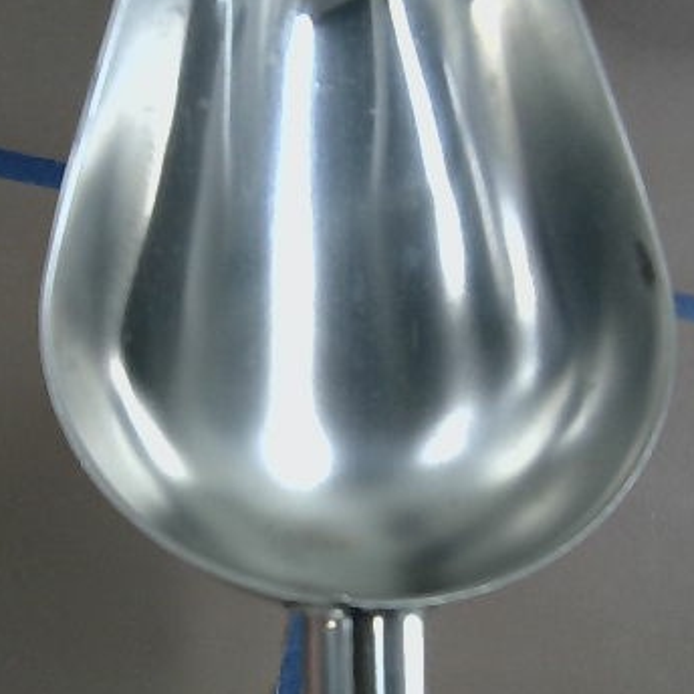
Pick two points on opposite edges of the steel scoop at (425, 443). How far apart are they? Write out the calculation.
Real size ≈ 9.3 cm
Edge pixels: (73, 443), (650, 443)
Size in the image = 650 − 73 = 577 px
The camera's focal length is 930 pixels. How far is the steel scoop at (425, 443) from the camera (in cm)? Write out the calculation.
Distance from the camera = focal length × real size ÷ size in the image = 930 × 9.3 ÷ 577 = 15.0 cm
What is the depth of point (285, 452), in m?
0.147
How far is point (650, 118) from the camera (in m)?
0.363
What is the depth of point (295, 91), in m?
0.167
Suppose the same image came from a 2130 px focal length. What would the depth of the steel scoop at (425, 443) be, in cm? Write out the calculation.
Distance from the camera = focal length × real size ÷ size in the image = 2130 × 9.3 ÷ 577 = 34.3 cm
